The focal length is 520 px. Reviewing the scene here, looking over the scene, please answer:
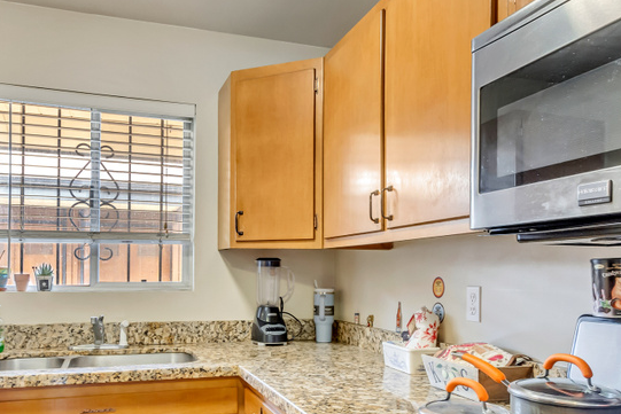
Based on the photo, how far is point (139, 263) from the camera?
2.68 metres

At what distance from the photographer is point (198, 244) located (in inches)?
107

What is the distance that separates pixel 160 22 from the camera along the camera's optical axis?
9.04 feet

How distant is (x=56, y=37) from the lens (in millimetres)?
2608

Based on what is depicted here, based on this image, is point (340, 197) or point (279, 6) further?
point (279, 6)

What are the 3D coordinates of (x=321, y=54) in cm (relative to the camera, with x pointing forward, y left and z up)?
(312, -6, 85)

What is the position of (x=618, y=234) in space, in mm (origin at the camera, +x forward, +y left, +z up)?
(1030, -591, -59)

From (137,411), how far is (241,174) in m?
1.13

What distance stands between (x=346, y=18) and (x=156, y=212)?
1.36m

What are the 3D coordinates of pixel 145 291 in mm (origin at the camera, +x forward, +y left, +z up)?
(2592, 839, -438)

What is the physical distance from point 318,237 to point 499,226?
1.24 metres

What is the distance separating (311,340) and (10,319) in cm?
148

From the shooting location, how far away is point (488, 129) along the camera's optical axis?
115 cm

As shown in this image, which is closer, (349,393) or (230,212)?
(349,393)

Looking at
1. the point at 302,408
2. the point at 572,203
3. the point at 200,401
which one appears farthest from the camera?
the point at 200,401

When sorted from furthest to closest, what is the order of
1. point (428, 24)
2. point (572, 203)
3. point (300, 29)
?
1. point (300, 29)
2. point (428, 24)
3. point (572, 203)

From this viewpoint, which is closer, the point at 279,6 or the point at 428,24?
the point at 428,24

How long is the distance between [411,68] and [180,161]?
1.54 m

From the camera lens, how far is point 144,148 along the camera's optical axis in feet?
8.97

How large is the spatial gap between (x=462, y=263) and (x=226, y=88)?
1.44 meters

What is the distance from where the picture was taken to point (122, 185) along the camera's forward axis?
2.69 meters

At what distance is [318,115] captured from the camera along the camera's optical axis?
2329 millimetres

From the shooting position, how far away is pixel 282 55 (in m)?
3.01
